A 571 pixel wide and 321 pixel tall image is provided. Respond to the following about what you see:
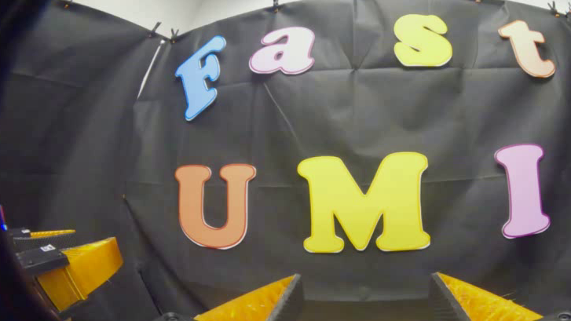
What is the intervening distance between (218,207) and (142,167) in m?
0.38

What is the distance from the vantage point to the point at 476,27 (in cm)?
61.5

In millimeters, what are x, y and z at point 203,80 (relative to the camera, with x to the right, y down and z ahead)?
(-333, -348, 928)

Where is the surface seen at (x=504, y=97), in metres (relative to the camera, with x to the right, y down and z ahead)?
(0.612, -0.239, 0.535)

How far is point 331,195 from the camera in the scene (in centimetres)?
67.1

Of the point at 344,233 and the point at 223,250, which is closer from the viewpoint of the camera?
the point at 344,233

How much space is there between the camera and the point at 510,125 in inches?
20.45

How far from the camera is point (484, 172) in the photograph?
20.93 inches

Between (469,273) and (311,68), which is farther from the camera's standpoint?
(311,68)

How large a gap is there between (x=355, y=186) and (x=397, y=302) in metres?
0.39

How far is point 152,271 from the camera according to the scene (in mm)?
841

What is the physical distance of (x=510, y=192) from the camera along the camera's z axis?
0.48m

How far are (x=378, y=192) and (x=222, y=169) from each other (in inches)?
19.07

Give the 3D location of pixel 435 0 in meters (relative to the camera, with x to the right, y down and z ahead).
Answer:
(0.494, -0.732, 0.693)

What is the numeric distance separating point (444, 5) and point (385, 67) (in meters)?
0.44

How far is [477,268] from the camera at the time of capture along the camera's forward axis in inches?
19.07

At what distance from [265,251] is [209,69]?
77.1 cm

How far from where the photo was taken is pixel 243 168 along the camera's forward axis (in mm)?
787

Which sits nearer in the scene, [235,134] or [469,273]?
[469,273]

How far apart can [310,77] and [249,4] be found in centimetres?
71.7

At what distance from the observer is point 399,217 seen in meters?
0.60
